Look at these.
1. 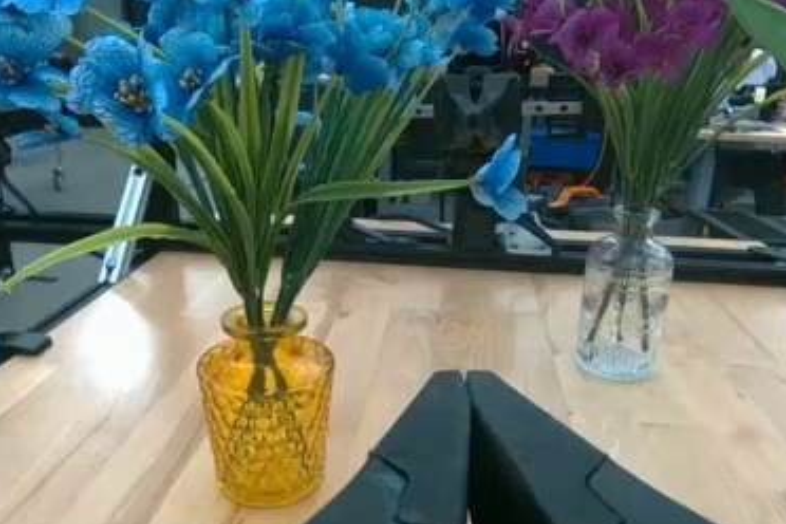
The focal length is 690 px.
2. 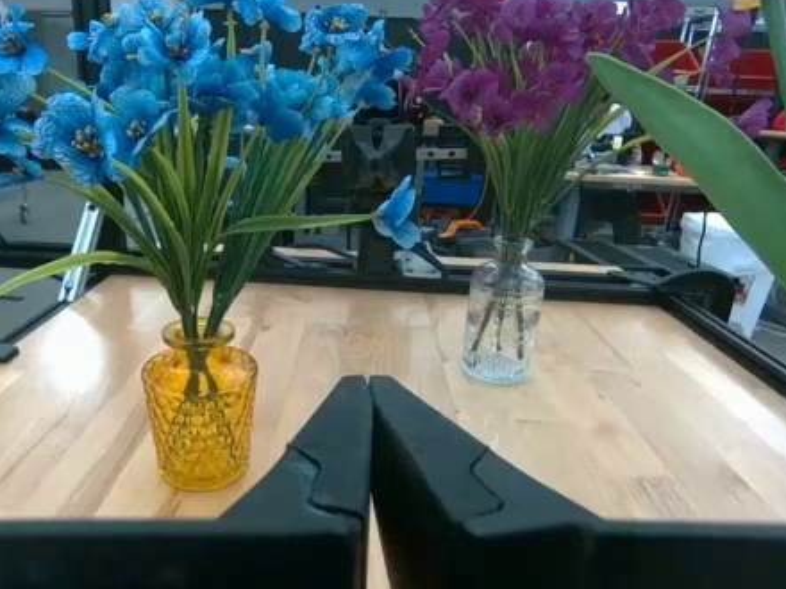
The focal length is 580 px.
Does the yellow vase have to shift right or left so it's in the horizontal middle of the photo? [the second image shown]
Right
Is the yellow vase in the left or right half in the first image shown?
Left
